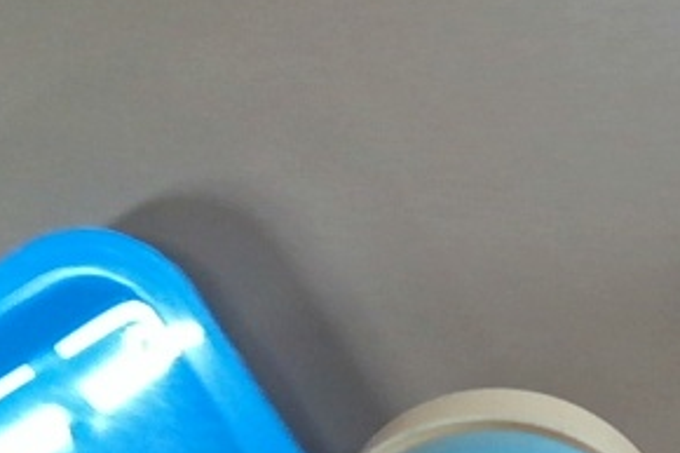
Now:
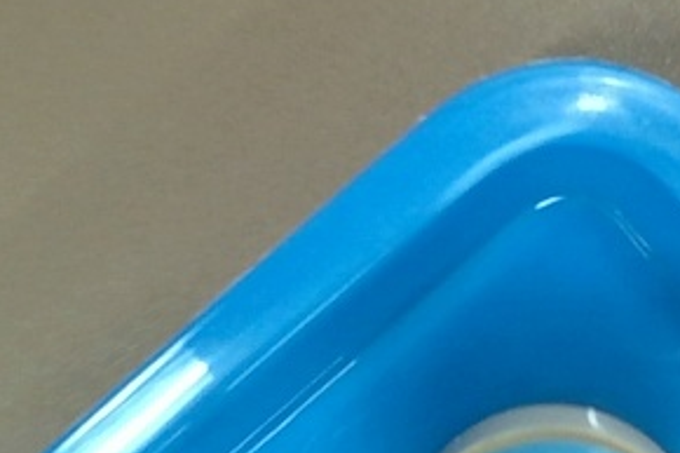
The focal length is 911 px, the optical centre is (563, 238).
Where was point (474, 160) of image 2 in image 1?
[21, 280]
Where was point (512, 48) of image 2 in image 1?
[110, 195]
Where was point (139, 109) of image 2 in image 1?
out of view
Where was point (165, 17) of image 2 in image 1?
out of view
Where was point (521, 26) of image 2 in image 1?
[117, 183]
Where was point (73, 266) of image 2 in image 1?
out of view
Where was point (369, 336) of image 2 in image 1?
out of view
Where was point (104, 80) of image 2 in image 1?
out of view
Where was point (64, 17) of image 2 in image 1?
out of view
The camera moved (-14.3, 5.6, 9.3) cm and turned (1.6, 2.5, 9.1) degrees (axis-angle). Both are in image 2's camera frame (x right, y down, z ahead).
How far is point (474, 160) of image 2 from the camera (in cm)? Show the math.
Same point in image 1: (21, 280)
Lens distortion: small
Without the rotation = (21, 280) rotated by (-1.6, -2.5, -9.1) degrees = (-20, 398)
Parallax in x = -20 − 474 = -494 px
Pixels from centre = -20 − 563 = -583 px
Depth = (focal length × move right − pixels from centre × move ahead) / parallax = (911 × (-14.3) − (-583) × 9.3) / (-494) = (-13027.3 − (-5421.9)) / (-494) = -7605.4 / (-494) = 15.4 cm
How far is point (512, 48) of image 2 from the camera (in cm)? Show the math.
Same point in image 1: (110, 195)
Lens distortion: small
Without the rotation = (110, 195) rotated by (-1.6, -2.5, -9.1) degrees = (60, 297)
Parallax in x = 60 − 512 = -452 px
Pixels from centre = 60 − 563 = -503 px
Depth = (focal length × move right − pixels from centre × move ahead) / parallax = (911 × (-14.3) − (-503) × 9.3) / (-452) = (-13027.3 − (-4677.9)) / (-452) = -8349.4 / (-452) = 18.5 cm
